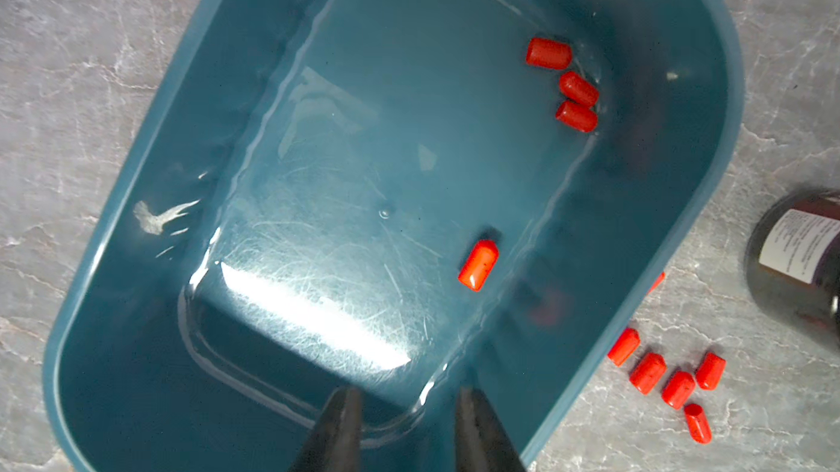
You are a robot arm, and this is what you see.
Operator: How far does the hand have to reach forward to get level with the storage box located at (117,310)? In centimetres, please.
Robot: About 5.8cm.
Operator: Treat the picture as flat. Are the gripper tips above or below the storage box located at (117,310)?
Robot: In the picture, the gripper tips are below the storage box located at (117,310).
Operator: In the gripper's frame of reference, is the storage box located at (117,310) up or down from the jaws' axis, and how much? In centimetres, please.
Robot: The up/down move of the end effector in its own frame that lines it up with the storage box located at (117,310) is 2.4cm down.
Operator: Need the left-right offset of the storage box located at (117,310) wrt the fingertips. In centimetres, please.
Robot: Roughly 11.3cm to the left for the storage box located at (117,310).
